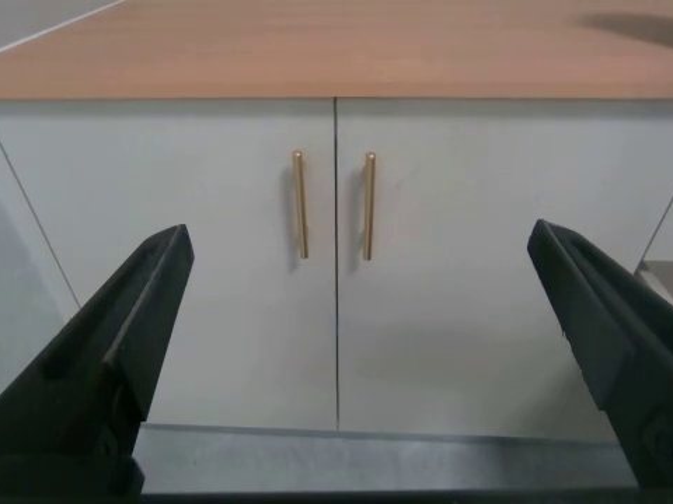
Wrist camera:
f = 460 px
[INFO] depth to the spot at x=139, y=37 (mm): 617
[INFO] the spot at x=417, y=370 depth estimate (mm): 726
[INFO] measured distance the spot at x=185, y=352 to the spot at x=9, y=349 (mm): 232
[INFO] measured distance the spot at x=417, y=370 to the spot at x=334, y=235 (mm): 291
